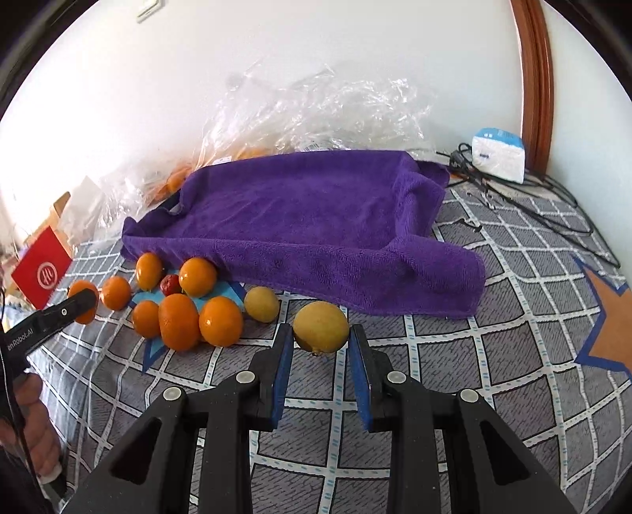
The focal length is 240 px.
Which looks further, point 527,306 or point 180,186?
point 180,186

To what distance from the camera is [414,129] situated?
0.329m

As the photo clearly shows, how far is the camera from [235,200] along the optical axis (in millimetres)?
309

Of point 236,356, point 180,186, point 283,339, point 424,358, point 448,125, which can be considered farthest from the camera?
point 180,186

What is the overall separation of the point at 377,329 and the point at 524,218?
0.749 feet

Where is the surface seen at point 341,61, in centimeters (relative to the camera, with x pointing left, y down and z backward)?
(-3.8, -38.0, -32.3)

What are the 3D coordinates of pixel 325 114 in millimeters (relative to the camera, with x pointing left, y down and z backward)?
(-8, -259, -349)

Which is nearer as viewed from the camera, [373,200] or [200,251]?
[200,251]

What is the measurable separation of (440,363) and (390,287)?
56mm

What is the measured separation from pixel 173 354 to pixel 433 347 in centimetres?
18.0

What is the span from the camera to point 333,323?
0.113 m

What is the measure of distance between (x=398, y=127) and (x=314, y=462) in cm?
43.1

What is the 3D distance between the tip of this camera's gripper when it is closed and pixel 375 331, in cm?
3.7

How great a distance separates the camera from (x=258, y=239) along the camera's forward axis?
23.0 cm

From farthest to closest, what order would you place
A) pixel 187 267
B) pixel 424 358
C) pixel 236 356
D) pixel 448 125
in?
1. pixel 448 125
2. pixel 187 267
3. pixel 236 356
4. pixel 424 358

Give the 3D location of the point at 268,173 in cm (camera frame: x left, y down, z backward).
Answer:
(7.8, -14.3, -33.7)

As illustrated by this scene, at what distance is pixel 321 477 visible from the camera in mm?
88

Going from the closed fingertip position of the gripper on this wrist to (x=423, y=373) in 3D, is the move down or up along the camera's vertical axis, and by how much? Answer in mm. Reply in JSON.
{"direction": "down", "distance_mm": 22}

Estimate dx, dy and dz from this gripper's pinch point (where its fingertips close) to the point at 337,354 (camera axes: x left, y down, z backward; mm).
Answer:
(-9, 14, -9)

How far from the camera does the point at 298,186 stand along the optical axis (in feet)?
1.008

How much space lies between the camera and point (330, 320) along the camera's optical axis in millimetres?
113

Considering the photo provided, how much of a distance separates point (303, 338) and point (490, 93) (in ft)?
1.822

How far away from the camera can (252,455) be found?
0.098 m

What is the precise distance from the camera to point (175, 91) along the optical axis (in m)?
0.365

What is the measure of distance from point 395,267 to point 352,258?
0.087ft

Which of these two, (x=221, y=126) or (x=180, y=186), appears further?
(x=180, y=186)

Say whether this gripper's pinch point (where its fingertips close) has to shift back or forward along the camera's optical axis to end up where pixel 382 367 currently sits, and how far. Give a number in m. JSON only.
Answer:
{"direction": "back", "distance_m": 0.047}
